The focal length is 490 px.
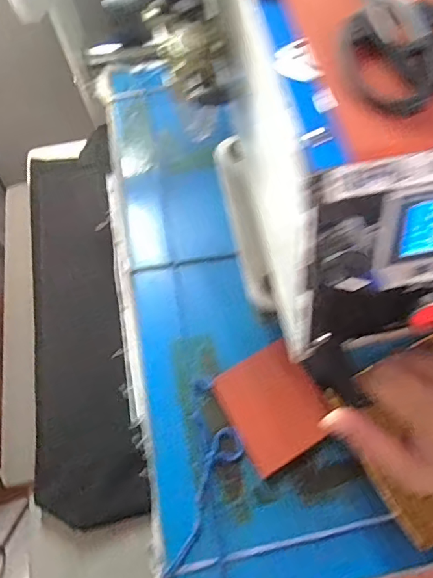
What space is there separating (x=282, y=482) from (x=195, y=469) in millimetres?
72

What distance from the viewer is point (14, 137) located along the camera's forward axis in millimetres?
1146

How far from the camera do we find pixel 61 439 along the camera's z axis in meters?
0.550

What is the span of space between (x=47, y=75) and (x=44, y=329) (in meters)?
0.765

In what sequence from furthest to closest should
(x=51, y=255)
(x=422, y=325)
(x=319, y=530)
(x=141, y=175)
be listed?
(x=51, y=255) → (x=141, y=175) → (x=319, y=530) → (x=422, y=325)

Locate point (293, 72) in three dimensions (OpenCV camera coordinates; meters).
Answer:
(0.039, -0.111, 0.244)

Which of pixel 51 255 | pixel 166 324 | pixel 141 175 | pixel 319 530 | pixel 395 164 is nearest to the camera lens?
pixel 395 164

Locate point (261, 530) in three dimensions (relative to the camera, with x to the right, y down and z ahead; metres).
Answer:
(0.036, 0.190, 0.407)

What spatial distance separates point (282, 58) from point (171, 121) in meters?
0.356

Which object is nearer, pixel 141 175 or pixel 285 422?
pixel 285 422

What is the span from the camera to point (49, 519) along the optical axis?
0.520m

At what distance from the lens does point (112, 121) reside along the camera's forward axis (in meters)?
0.615

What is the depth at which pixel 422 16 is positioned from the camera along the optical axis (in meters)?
0.225

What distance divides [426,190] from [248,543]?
12.18 inches

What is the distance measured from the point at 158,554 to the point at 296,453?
0.132 m

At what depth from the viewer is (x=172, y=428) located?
1.447 ft

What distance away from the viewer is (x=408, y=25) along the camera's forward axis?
0.735 feet

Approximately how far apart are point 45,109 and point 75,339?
29.67 inches

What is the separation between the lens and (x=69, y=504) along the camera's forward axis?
0.523m

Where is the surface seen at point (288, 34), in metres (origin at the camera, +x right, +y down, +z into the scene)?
(0.038, -0.135, 0.252)

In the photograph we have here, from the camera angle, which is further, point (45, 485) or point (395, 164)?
point (45, 485)

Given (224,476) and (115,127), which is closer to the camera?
(224,476)

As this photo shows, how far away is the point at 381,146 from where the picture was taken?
0.697 feet
